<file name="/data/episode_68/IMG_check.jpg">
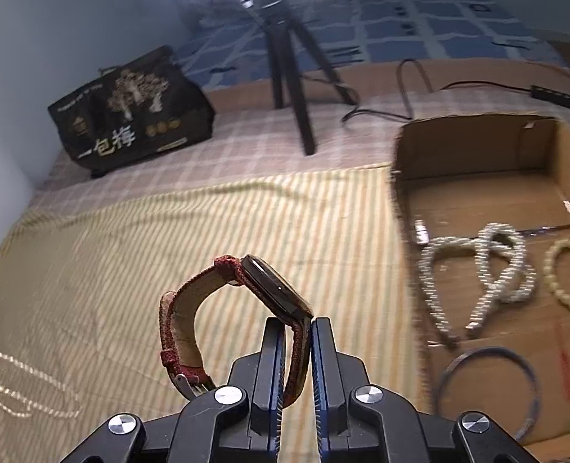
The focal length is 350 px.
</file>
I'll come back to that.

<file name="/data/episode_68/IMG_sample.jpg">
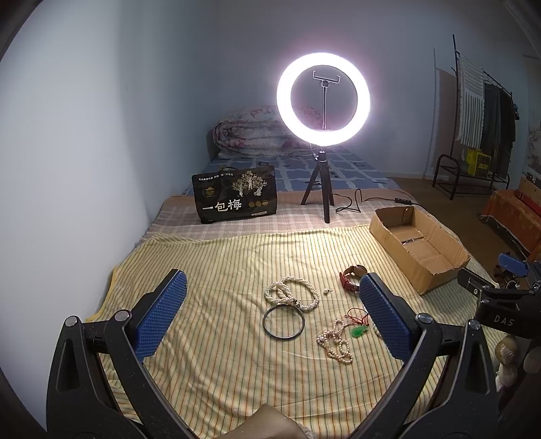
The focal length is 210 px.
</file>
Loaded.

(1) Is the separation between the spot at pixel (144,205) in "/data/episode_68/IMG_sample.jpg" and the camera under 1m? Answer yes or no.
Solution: yes
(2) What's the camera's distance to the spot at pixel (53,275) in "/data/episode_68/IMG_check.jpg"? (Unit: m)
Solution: 0.371m
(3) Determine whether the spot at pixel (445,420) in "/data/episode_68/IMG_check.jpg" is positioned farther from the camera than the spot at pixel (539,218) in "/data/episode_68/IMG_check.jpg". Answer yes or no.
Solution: no
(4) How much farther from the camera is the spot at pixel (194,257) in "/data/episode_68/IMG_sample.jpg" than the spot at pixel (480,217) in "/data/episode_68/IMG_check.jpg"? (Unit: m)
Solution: 0.193m
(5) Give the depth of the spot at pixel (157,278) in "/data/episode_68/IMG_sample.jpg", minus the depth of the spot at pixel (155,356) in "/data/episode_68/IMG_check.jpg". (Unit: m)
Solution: 0.121m
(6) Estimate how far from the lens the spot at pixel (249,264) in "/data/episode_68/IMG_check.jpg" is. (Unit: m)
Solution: 0.118m
